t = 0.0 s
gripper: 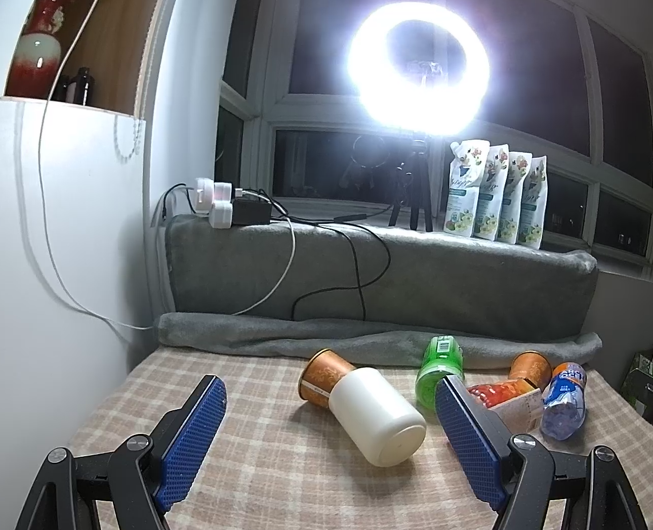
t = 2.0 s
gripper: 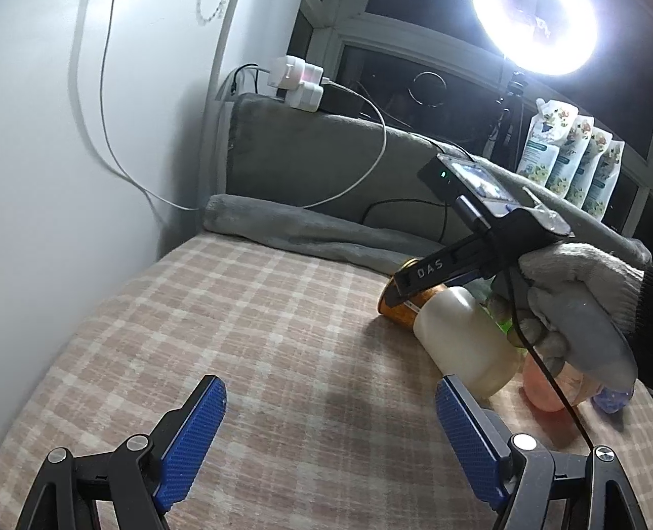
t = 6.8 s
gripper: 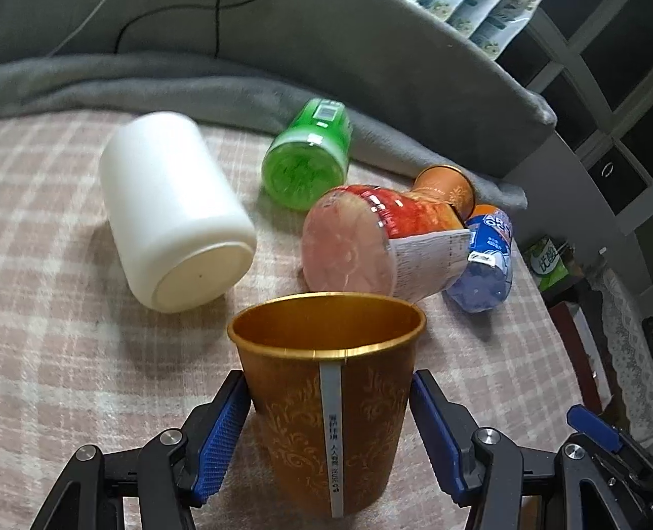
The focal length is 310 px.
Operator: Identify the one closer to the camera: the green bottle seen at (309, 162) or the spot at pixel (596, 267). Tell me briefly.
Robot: Looks like the green bottle seen at (309, 162).
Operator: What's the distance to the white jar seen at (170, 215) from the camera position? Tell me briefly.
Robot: Maybe 12.0cm.
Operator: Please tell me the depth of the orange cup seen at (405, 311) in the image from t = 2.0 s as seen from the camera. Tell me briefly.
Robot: The orange cup seen at (405, 311) in the image from t = 2.0 s sits about 30.7cm away.
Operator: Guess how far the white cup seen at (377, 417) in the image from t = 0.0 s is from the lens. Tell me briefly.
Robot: About 26.6cm.
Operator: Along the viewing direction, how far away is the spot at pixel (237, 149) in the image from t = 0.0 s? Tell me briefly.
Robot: Roughly 112.7cm from the viewpoint.
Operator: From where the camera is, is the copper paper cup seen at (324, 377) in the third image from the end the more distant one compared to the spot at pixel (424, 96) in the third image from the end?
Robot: no
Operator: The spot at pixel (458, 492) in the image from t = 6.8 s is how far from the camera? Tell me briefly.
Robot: The camera is 5.7cm from the spot at pixel (458, 492) in the image from t = 6.8 s.
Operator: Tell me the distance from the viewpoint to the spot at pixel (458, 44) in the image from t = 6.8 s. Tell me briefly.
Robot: 27.9cm, roughly.
